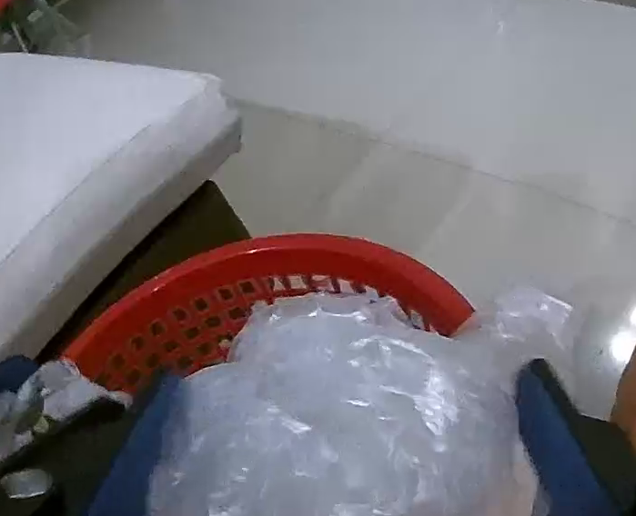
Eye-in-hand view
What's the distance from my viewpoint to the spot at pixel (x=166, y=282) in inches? The depth is 10.3 inches.
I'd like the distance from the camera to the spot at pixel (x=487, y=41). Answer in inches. The spot at pixel (x=487, y=41) sits about 44.9 inches away.
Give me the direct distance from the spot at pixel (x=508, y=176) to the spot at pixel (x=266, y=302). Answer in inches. approx 27.8 inches
